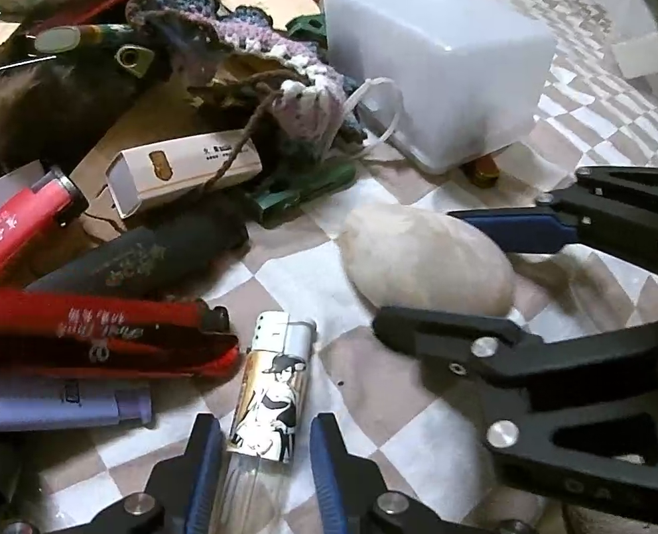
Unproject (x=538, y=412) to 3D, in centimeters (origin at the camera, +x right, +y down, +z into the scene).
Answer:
(5.8, 3.6, 9.4)

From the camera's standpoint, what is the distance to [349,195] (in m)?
0.171

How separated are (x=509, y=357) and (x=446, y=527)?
0.050 m

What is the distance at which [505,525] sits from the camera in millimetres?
68

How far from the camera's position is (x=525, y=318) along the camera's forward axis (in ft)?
0.499

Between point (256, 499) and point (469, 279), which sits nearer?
point (256, 499)

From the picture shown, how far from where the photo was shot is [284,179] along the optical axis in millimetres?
157

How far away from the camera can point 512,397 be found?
99 mm

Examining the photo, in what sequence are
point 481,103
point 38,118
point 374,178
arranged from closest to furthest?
point 38,118, point 481,103, point 374,178

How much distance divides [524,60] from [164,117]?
0.149m

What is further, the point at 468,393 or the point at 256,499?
the point at 468,393

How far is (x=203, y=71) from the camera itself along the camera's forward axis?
0.123 metres

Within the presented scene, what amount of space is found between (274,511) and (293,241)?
9.5cm

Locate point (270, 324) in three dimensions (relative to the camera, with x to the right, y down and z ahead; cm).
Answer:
(-1.8, 1.8, 12.5)

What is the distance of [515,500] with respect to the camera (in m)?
0.111

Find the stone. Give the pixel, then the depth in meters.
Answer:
(425, 261), 0.134 meters

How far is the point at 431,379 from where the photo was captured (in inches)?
5.20

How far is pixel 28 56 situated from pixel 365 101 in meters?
0.147

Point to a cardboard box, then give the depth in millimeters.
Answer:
(180, 167), 122 millimeters
